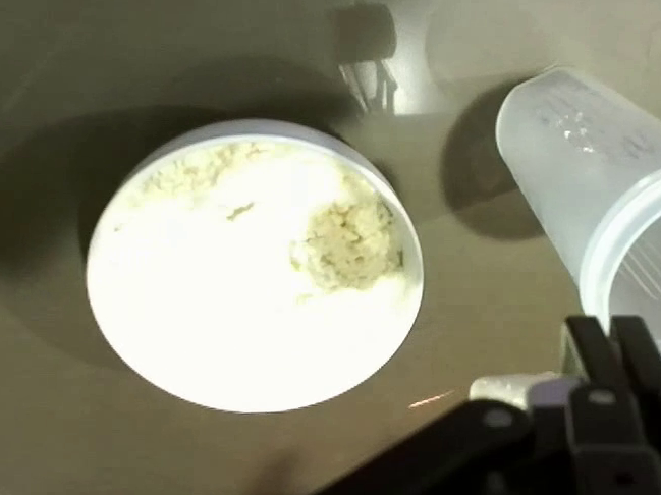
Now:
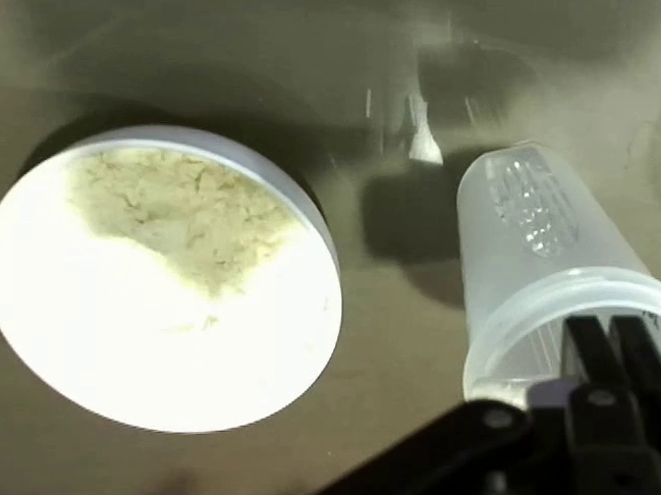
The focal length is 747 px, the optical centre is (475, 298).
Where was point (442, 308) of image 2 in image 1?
[497, 244]
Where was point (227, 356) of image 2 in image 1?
[324, 328]
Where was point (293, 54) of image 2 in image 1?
[323, 28]
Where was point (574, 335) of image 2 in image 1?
on the gripper
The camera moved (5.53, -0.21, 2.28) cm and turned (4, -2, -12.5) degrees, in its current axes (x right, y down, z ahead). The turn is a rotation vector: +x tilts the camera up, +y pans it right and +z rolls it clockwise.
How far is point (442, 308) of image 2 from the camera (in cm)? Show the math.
Match in image 1: (497, 244)
Lens distortion: small
Without the rotation = (497, 244) rotated by (-4, 2, 12.5) degrees = (528, 305)
Shift in x = 528 - 442 = 86 px
Pixels from centre = 528 - 475 = 53 px
Depth = (focal length * move right - pixels from centre * move ahead) / shift = (747 * 5.53 - 53 * 2.28) / 86 = (4130.91 - 120.84) / 86 = 4010.07 / 86 = 46.6 cm
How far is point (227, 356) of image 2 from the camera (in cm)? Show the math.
Match in image 1: (324, 328)
Lens distortion: small
Without the rotation = (324, 328) rotated by (-4, 2, 12.5) degrees = (342, 349)
Shift in x = 342 - 227 = 115 px
Pixels from centre = 342 - 475 = -133 px
Depth = (focal length * move right - pixels from centre * move ahead) / shift = (747 * 5.53 - (-133) * 2.28) / 115 = (4130.91 - (-303.24)) / 115 = 4434.15 / 115 = 38.6 cm
